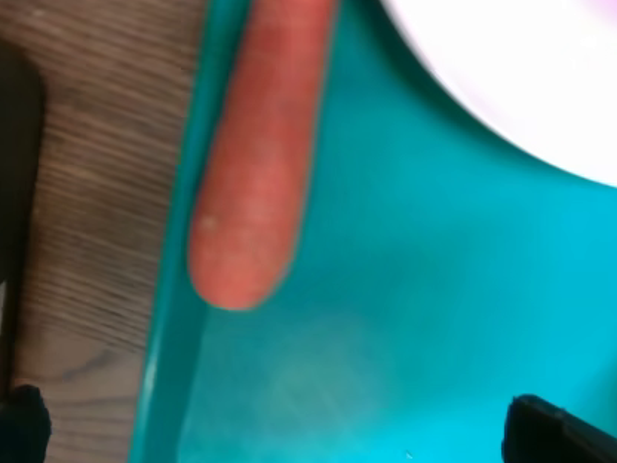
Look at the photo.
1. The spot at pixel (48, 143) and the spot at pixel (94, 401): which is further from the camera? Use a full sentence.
In this photo, of the spot at pixel (48, 143) and the spot at pixel (94, 401), the more distant one is the spot at pixel (94, 401).
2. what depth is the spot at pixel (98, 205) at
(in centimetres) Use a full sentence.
Measured from the camera, the spot at pixel (98, 205) is 16.0cm away.
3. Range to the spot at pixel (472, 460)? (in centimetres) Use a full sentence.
The spot at pixel (472, 460) has a depth from the camera of 18.0cm.
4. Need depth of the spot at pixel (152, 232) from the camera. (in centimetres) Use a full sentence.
Relative to the camera, the spot at pixel (152, 232) sits at a depth of 16.3cm.
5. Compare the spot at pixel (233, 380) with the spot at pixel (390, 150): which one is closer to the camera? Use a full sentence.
Looking at the spot at pixel (233, 380) and the spot at pixel (390, 150), what sits nearer the lens is the spot at pixel (390, 150).
